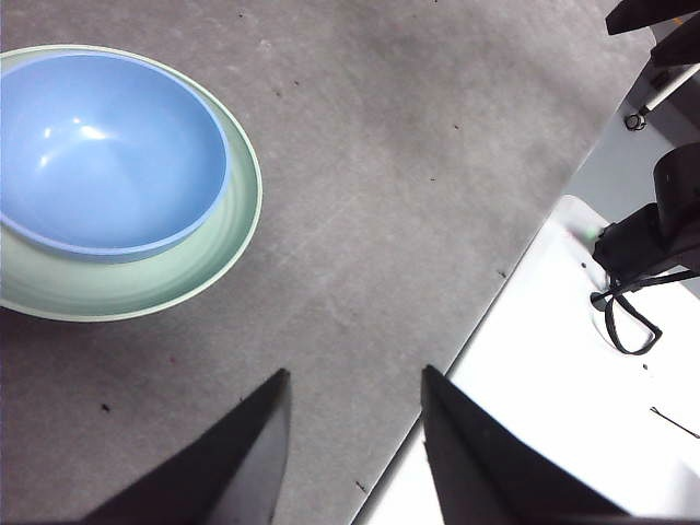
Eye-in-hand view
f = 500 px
gripper-frame offset to the blue bowl at x=115, y=153? Report lengths in millimeters.
156 to the left, 25 up, 218 forward
Would the gripper still be short of the green plate at x=47, y=284 after advancing 64 millimetres in the direction it points? (yes/no)
yes
Please say if the green plate at x=47, y=284 is on the left or right of the tool.
left
